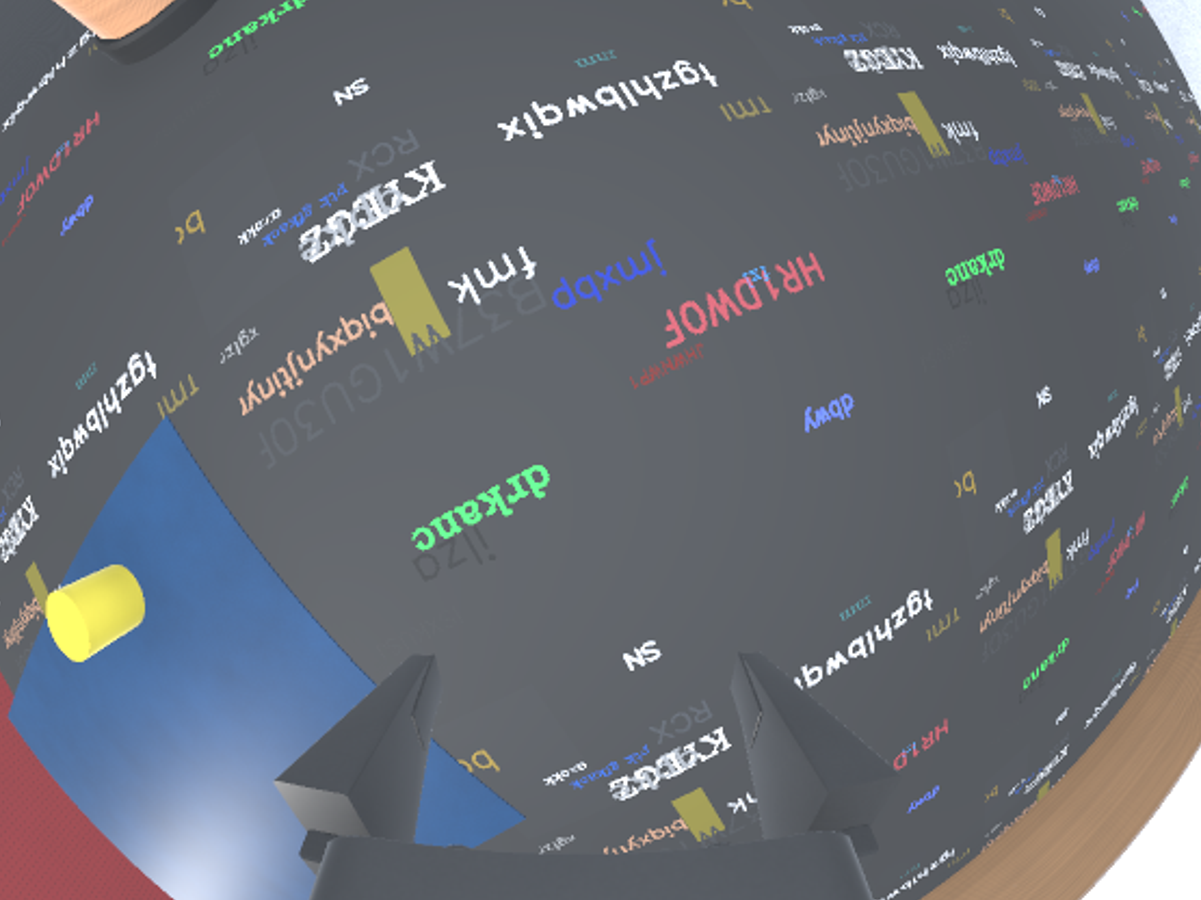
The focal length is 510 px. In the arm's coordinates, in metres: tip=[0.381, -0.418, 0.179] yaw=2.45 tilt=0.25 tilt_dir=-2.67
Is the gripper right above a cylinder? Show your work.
Cylinder: pixel (94, 611)
Going straight down, the gripper lands at: (562, 563)
Offset right in the image ≈ -0.201 m
Offset up in the image ≈ -0.009 m
Image right, in the arm's axes = (cos(yaw), sin(yaw)) = (cos(2.45), sin(2.45)) = (-0.770, 0.638)
Image up, in the arm's axes = (-sin(yaw), cos(yaw)) = (-0.638, -0.770)
Move = offset right × image right + offset up × image up = -0.201 × (-0.770, 0.638) + (-0.009) × (-0.638, -0.770) = (0.161, -0.121) m
Target = tip + move = (0.381, -0.418) + (0.161, -0.121) = (0.542, -0.539) m
Length of the move = √(0.161² + (-0.121)²) = 0.201 m
Lined up (within 0.02 m)? 0.201 ≥ 0.02, so no
